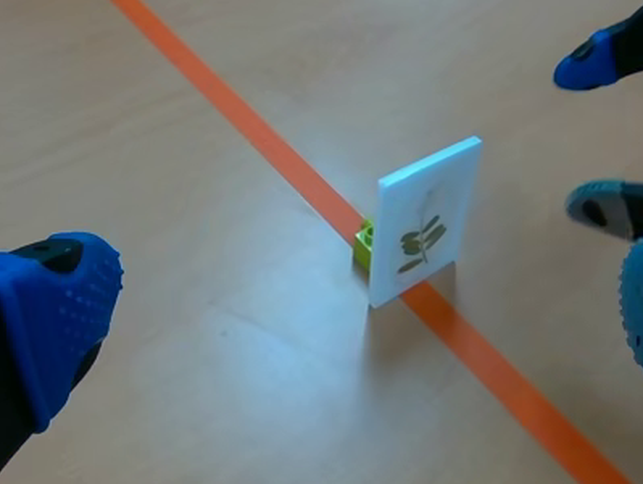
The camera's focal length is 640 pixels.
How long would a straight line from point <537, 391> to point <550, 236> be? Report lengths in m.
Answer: My estimate is 0.101 metres.
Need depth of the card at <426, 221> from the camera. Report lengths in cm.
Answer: The card at <426, 221> sits about 31.7 centimetres away.
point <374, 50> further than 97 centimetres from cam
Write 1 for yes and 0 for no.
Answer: 0
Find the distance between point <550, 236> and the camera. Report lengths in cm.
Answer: It's roughly 37.7 centimetres from the lens.
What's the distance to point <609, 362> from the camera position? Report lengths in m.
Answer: I'd estimate 0.329 metres.
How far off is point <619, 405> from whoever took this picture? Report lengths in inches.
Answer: Looks like 12.4 inches.
